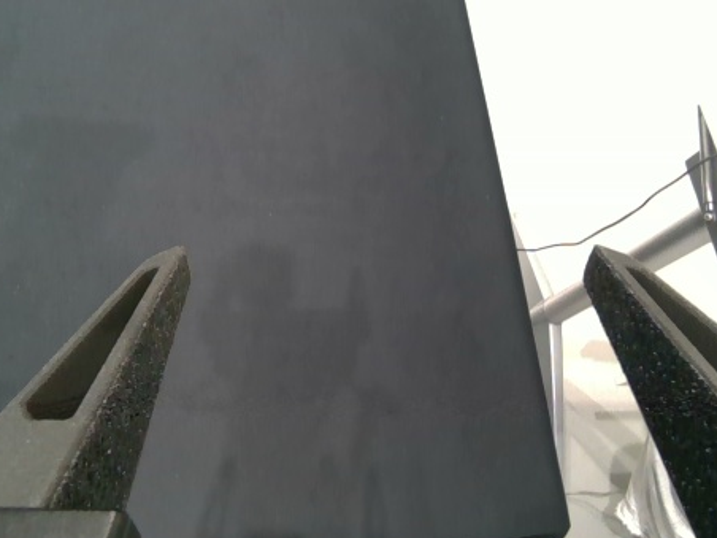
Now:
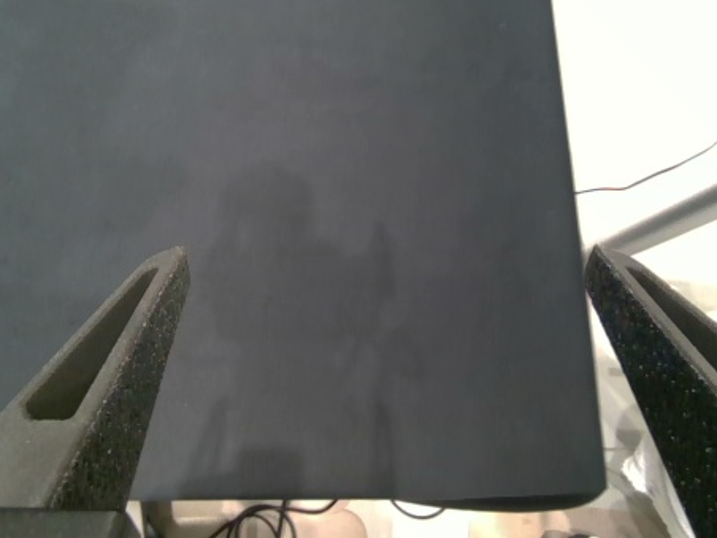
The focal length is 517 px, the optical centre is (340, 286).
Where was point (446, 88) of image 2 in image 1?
[396, 175]
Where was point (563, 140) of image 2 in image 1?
[503, 213]
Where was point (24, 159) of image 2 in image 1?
[28, 266]
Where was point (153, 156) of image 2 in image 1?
[141, 255]
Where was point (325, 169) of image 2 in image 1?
[294, 254]
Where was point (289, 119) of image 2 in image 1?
[260, 214]
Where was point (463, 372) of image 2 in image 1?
[429, 428]
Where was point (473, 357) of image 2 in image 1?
[437, 414]
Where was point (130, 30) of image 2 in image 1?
[118, 148]
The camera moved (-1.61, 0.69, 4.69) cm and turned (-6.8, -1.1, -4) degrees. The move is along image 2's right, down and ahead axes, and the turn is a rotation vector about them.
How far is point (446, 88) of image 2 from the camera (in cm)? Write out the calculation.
Match in image 1: (396, 175)
Lens distortion: small
With the camera's turn undone = (396, 175) rotated by (6.8, 1.1, 4) degrees = (418, 113)
Shift in x = 418 - 446 = -28 px
Pixels from centre = 418 - 340 = 78 px
Depth = (focal length · move right - pixels from centre · move ahead) / shift = (517 · (-1.61) - 78 · 4.69) / (-28) = (-832.37 - 365.82) / (-28) = -1198.19 / (-28) = 42.8 cm
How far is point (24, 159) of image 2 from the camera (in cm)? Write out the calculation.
Match in image 1: (28, 266)
Lens distortion: small
With the camera's turn undone = (28, 266) rotated by (6.8, 1.1, 4) degrees = (41, 183)
Shift in y = 183 - 159 = 24 px
Pixels from centre = 183 - 286 = -103 px
Depth = (focal length · move down - pixels from centre · move ahead) / shift = (517 · 0.69 - (-103) · 4.69) / 24 = (356.73 - (-483.07)) / 24 = 839.8 / 24 = 35.0 cm
